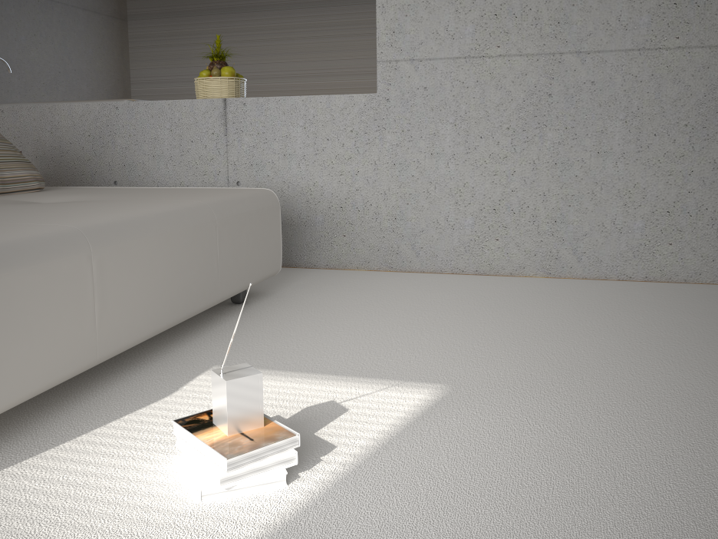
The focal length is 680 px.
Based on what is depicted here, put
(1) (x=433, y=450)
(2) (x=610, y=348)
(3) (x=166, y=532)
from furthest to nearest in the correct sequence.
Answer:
1. (2) (x=610, y=348)
2. (1) (x=433, y=450)
3. (3) (x=166, y=532)

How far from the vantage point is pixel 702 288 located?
337 cm

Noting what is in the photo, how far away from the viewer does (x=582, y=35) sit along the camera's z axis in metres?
3.40

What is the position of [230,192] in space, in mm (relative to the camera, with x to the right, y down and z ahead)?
(-600, -360, 3148)

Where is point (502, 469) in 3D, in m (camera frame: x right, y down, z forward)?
(0.33, 0.46, 1.60)

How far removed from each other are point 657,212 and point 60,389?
9.42 feet

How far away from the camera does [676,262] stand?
3492 mm

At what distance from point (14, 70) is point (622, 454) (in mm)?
7040

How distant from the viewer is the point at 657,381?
2.13m

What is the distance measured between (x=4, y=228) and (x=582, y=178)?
8.96ft

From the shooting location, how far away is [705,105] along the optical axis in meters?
3.31

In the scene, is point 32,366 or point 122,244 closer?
point 32,366

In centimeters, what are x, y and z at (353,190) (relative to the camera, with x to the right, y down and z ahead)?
(-3, -45, 389)

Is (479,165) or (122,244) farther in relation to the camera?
(479,165)

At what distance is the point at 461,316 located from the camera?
9.56ft

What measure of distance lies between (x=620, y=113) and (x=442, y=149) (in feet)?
3.08

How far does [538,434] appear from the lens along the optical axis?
5.83ft

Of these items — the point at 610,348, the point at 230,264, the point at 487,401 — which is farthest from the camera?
the point at 230,264

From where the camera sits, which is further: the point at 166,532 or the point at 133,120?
the point at 133,120

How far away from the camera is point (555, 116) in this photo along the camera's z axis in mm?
3509

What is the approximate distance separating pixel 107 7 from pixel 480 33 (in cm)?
624

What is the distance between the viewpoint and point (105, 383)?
2191mm

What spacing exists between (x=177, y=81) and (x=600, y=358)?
24.3 feet
